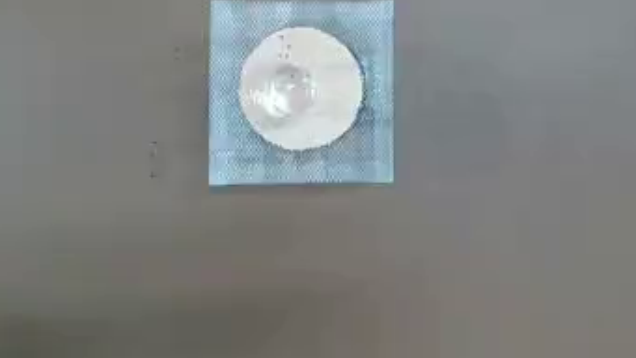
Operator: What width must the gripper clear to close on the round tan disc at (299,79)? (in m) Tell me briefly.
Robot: Somewhere near 0.082 metres.
